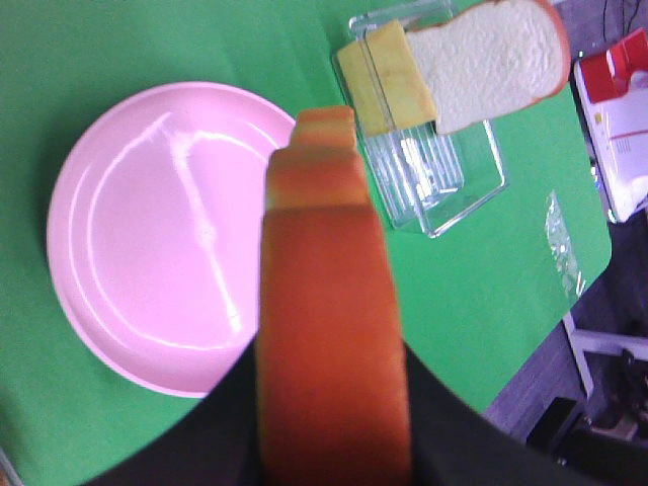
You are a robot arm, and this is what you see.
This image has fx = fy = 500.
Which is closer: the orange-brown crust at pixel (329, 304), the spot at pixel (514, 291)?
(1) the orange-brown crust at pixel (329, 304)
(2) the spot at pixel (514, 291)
1
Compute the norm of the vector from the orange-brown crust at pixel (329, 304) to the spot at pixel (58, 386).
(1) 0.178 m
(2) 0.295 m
2
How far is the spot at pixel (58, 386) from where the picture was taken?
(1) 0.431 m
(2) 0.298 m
2
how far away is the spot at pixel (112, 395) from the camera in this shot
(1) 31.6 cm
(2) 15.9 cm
1
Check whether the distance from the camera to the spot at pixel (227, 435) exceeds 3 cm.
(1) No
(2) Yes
2
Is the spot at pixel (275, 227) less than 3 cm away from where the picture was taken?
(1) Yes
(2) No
2
